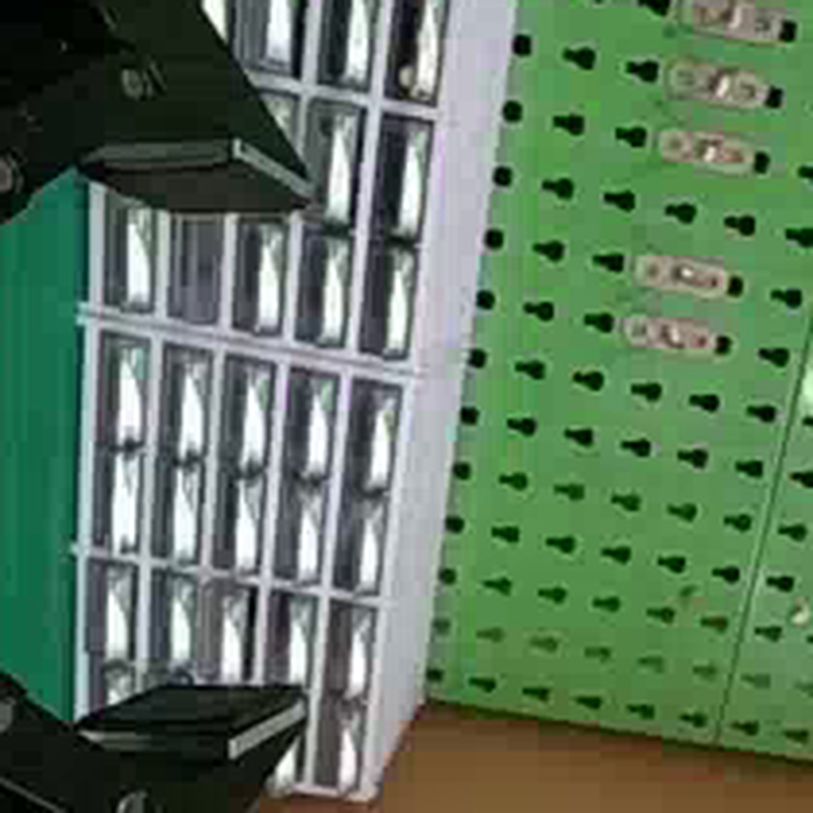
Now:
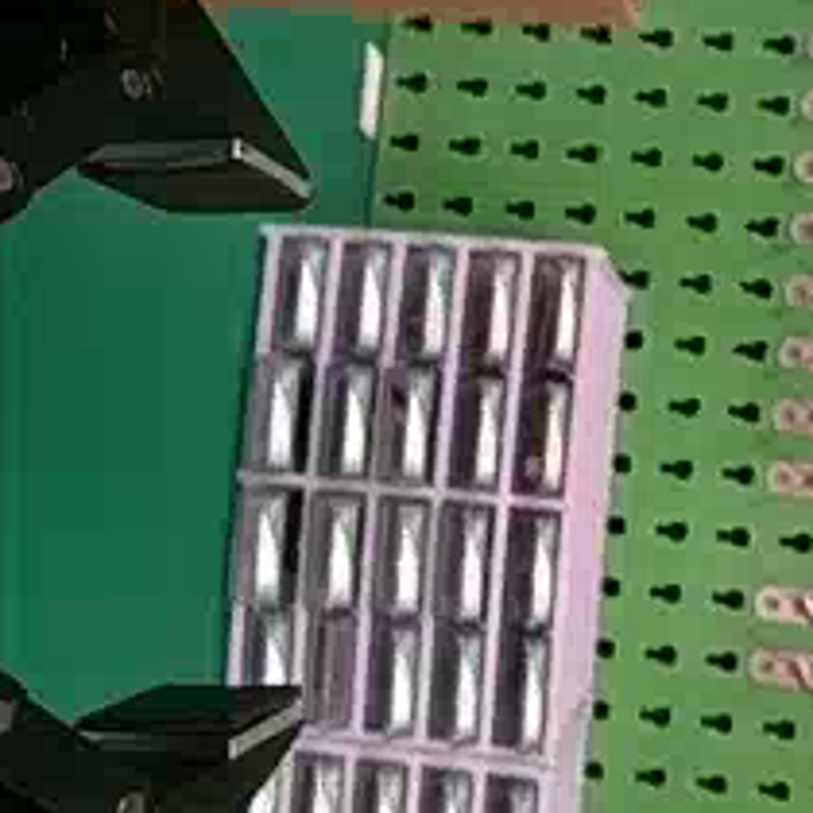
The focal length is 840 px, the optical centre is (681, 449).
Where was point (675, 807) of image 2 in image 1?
[543, 455]
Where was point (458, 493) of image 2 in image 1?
[327, 91]
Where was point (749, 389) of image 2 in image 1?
[648, 45]
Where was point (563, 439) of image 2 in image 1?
[439, 40]
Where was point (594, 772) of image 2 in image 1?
[468, 417]
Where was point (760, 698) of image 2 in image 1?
[631, 360]
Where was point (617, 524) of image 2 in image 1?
[503, 175]
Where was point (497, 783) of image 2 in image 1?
[362, 386]
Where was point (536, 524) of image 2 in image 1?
[406, 131]
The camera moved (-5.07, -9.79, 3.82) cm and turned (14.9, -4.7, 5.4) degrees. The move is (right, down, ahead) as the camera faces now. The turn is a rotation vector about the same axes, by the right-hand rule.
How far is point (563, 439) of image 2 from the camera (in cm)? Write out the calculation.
Match in image 1: (439, 40)
Lens distortion: small
Without the rotation = (439, 40) rotated by (-14.9, 4.7, -5.4) degrees = (505, 308)
Shift in y = 308 - 439 = -131 px
Pixels from centre = 308 - 449 = -141 px
Depth = (focal length * move down - pixels from centre * move ahead) / shift = (840 * (-9.79) - (-141) * 3.82) / (-131) = (-8223.6 - (-538.62)) / (-131) = -7684.98 / (-131) = 58.7 cm
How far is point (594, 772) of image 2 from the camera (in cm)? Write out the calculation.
Match in image 1: (468, 417)
Lens distortion: small
Without the rotation = (468, 417) rotated by (-14.9, 4.7, -5.4) degrees = (544, 654)
Shift in y = 654 - 772 = -118 px
Pixels from centre = 654 - 449 = 205 px
Depth = (focal length * move down - pixels from centre * move ahead) / shift = (840 * (-9.79) - 205 * 3.82) / (-118) = (-8223.6 - 783.1) / (-118) = -9006.7 / (-118) = 76.3 cm
